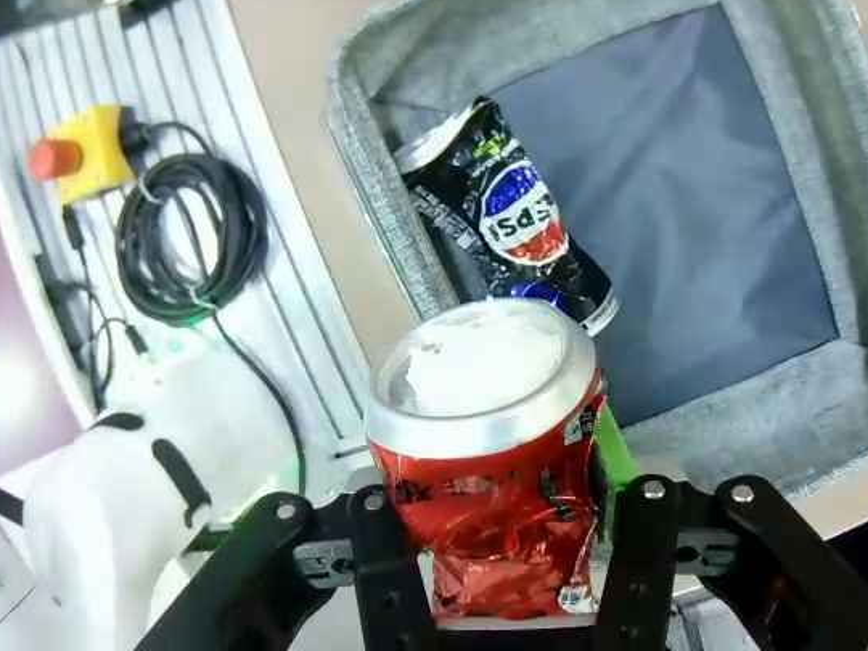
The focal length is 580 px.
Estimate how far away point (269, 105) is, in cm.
31.4
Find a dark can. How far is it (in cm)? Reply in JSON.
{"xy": [474, 184], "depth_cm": 25.8}
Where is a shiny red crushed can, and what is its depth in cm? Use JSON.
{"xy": [483, 413], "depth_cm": 10.4}
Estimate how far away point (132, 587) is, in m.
0.272
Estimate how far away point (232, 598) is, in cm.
7.9
